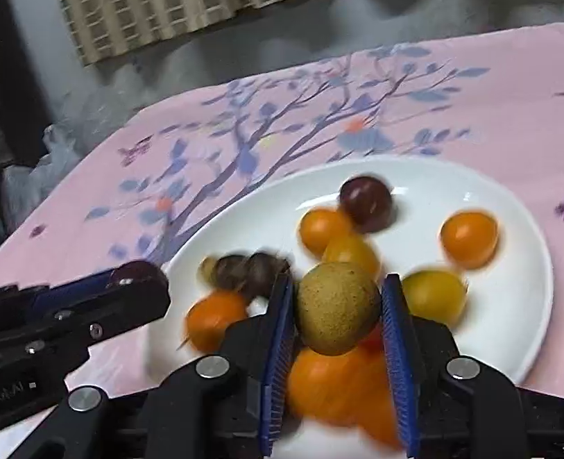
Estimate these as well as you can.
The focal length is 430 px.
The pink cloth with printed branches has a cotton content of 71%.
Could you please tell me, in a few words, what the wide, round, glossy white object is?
A white plate

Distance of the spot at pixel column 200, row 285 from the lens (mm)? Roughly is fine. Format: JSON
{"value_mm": 319}

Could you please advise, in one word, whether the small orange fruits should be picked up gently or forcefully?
Gently

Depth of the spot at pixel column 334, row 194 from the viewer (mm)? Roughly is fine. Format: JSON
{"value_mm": 345}

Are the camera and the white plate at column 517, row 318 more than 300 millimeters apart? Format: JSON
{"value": false}

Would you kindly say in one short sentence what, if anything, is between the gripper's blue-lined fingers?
The gripper is holding a round, yellowish-brown fruit-like object.

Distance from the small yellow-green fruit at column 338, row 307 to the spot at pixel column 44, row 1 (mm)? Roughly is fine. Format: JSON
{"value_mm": 1661}

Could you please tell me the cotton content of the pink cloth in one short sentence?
The pink cloth has a cotton content of 71%.

